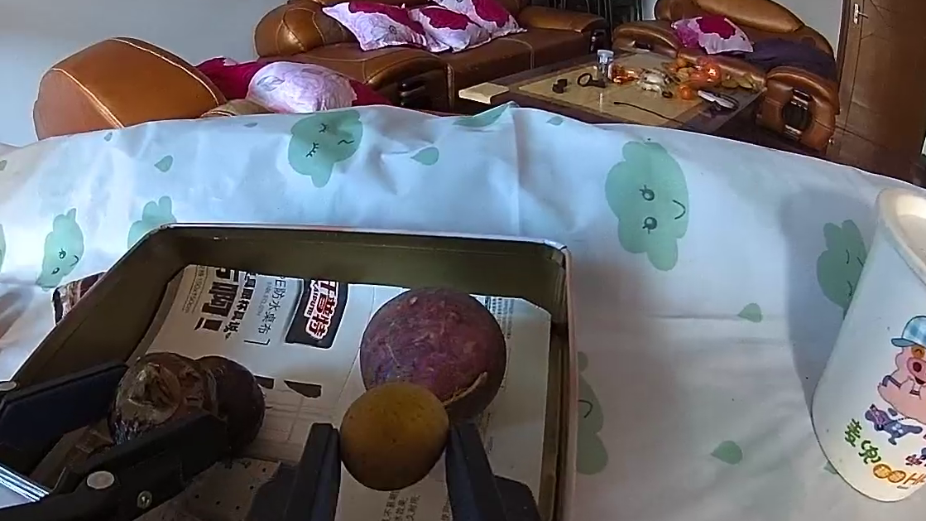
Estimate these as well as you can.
The brownish fruit @ 393,431 has a width of 25mm.
The depth of the brownish fruit @ 393,431 is 103mm.
